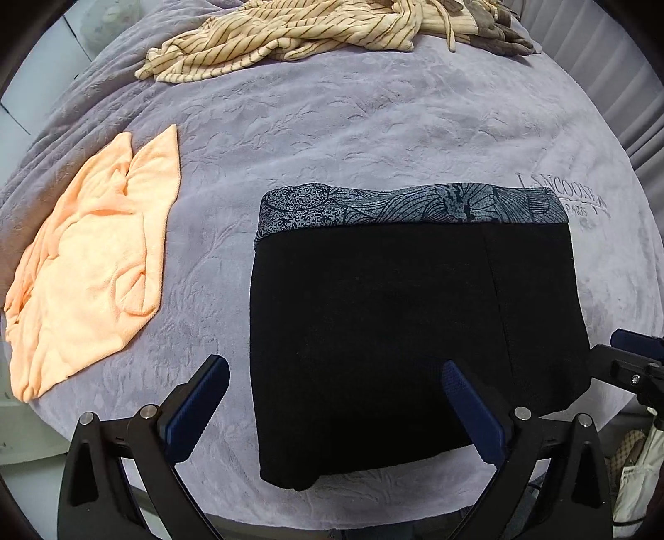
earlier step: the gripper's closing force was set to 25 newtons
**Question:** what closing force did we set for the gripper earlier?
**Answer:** 25 newtons

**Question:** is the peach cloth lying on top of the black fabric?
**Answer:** no, it's off to the left

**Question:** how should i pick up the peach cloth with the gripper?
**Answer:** pinch a raised fold and lift gently

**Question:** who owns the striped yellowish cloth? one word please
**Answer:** unknown

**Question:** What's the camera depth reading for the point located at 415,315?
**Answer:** Around 15.6 cm.

